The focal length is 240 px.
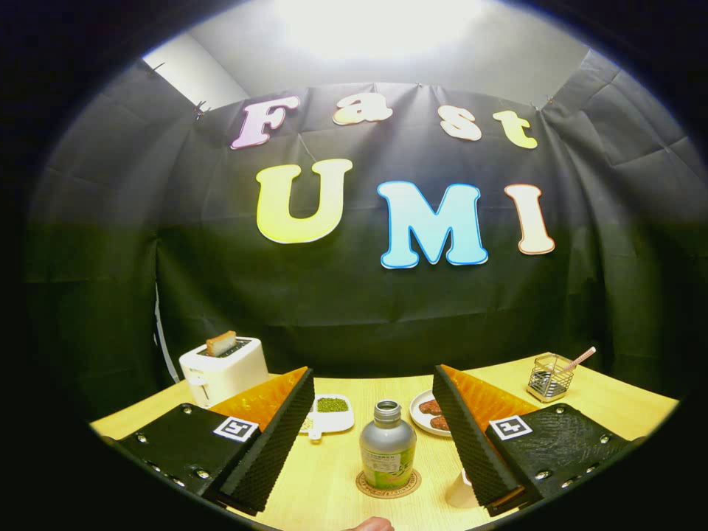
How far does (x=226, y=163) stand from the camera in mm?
754

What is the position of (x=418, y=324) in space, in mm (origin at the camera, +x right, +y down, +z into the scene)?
(180, 191, 644)

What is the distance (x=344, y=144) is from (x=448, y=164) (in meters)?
0.365

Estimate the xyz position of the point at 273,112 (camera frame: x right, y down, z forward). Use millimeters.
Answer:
(-367, -766, 807)

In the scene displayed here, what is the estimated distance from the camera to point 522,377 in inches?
16.97

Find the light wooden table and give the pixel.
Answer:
(332,487)

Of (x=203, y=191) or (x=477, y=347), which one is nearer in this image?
(x=477, y=347)

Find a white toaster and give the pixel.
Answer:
(225,369)

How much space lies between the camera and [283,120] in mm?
789

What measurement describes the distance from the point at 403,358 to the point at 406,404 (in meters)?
0.240

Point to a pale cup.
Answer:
(461,490)

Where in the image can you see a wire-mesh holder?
[550, 376]

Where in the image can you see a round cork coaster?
[389, 494]

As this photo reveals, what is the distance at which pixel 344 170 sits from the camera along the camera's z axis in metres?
0.717

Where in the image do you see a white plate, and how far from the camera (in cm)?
(425,419), 32.7 cm

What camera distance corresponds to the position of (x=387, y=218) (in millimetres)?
686

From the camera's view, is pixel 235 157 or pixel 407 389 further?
pixel 235 157

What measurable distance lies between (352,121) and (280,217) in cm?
51.5

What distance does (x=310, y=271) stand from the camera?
673 millimetres

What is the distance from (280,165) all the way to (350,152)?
0.795 ft

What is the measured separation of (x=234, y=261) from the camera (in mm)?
687

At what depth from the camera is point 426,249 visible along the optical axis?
670 millimetres

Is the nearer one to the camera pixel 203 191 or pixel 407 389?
pixel 407 389
